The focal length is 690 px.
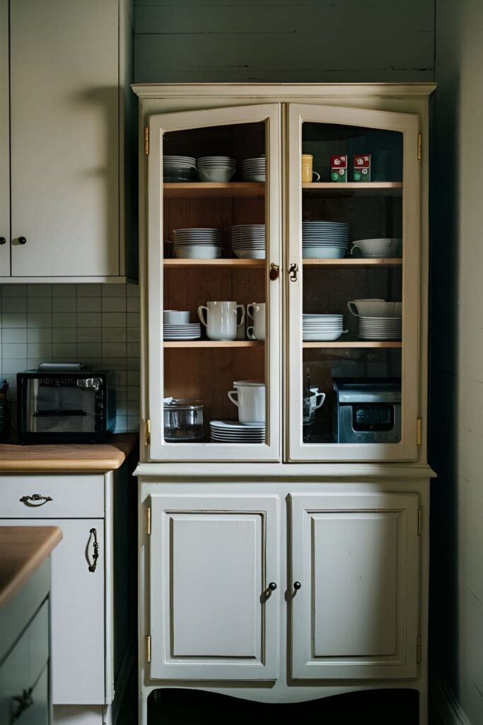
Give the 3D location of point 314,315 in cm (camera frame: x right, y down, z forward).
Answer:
(23, -15, 222)

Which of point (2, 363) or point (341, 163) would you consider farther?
point (2, 363)

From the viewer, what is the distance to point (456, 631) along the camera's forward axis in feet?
7.50

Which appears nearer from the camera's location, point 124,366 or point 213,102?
point 213,102

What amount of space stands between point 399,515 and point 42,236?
1.49 metres

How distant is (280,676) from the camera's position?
7.27 ft

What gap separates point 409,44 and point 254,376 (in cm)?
142

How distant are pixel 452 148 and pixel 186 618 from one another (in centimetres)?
177

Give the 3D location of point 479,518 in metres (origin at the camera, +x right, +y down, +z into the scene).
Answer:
(0.70, 0.46, 2.06)

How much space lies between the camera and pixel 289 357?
2.21 m

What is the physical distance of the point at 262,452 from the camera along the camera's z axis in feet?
7.25

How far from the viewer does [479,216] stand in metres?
2.04

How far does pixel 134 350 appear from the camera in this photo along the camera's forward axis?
107 inches

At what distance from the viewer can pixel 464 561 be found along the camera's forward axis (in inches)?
86.6

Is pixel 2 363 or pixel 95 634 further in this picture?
pixel 2 363

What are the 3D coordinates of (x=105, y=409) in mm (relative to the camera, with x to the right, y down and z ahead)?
(-475, 165, 2428)

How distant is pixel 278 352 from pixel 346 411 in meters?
0.29

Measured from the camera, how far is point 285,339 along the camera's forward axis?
2211 mm

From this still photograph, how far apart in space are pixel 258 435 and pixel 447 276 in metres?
0.86

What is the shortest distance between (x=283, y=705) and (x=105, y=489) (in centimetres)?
105

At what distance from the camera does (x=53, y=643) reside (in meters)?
2.18
